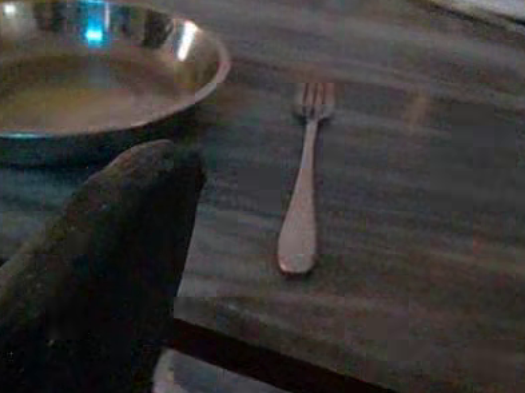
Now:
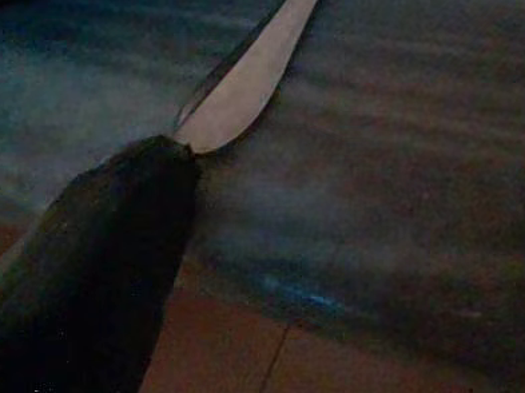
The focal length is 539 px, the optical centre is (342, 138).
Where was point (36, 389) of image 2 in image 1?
on the gripper
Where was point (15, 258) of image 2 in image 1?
on the gripper
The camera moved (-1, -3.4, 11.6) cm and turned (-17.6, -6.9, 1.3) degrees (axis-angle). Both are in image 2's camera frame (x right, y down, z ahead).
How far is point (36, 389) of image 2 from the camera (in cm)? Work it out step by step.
Match in image 1: it moves with the camera, so can't triangulate
Estimated depth ≈ 5.4 cm
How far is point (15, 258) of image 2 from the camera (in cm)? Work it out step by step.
Match in image 1: it moves with the camera, so can't triangulate
Estimated depth ≈ 6.1 cm
